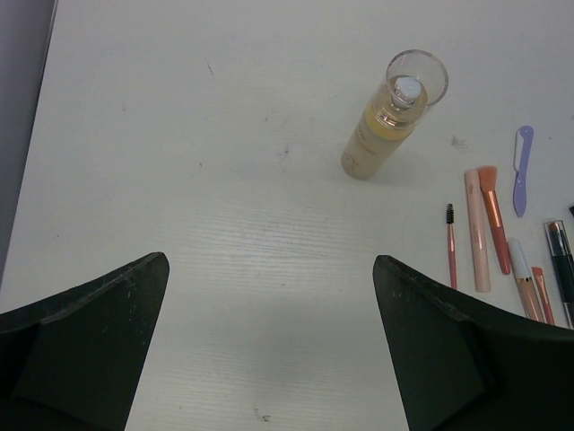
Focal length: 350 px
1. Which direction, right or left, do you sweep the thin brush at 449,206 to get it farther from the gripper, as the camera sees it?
right
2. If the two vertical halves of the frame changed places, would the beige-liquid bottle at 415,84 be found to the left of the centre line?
yes
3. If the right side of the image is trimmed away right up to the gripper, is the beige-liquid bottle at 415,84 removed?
yes
